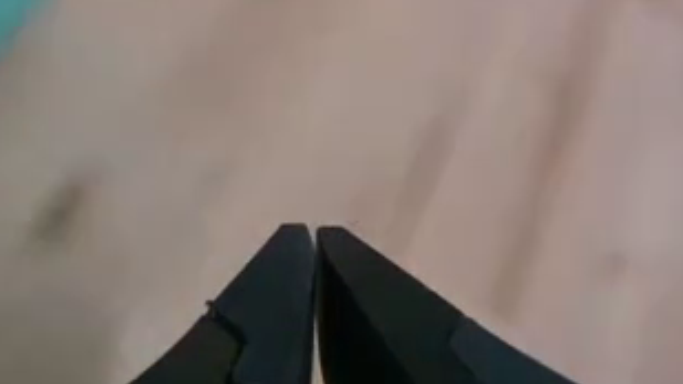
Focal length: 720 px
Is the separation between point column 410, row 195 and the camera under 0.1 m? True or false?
false
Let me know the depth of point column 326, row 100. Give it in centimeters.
Approximately 21.1 cm.
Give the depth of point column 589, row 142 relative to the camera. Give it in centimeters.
Estimated at 26.2 cm.
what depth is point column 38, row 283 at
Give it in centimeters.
The depth is 16.0 cm.
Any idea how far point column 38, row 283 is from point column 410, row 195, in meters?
Roughly 0.109 m.
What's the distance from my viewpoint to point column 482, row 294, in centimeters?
Maybe 22.3 cm.
